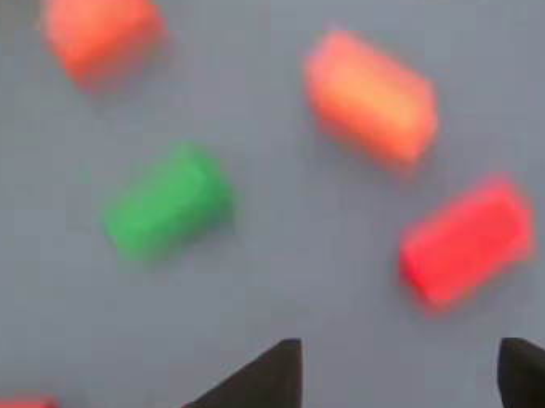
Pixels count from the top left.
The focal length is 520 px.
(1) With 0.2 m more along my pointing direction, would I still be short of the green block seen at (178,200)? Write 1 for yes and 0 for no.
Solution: 0
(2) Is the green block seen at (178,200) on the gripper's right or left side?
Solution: left
